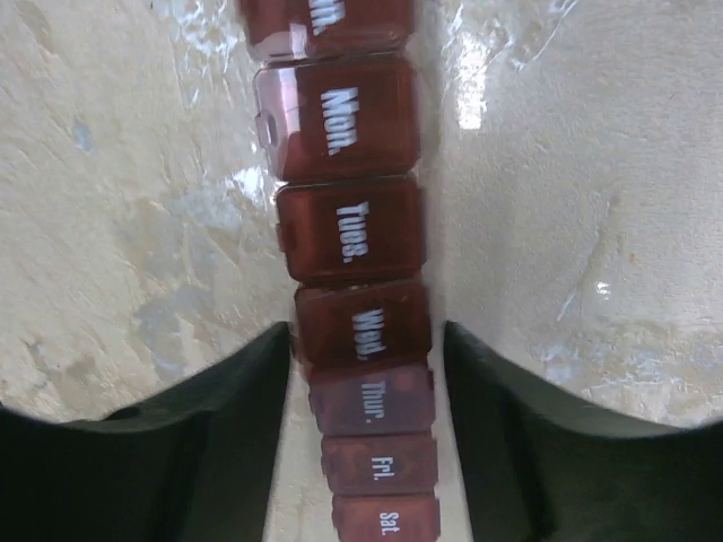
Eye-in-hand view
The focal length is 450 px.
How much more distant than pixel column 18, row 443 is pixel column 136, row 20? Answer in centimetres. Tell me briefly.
Depth difference is 8.5 centimetres.
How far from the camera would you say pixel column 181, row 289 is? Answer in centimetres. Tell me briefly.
15.8 centimetres from the camera.
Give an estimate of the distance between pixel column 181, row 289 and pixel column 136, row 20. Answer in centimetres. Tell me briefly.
That's roughly 8.4 centimetres.
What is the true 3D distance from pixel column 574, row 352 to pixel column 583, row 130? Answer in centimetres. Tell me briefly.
7.6 centimetres
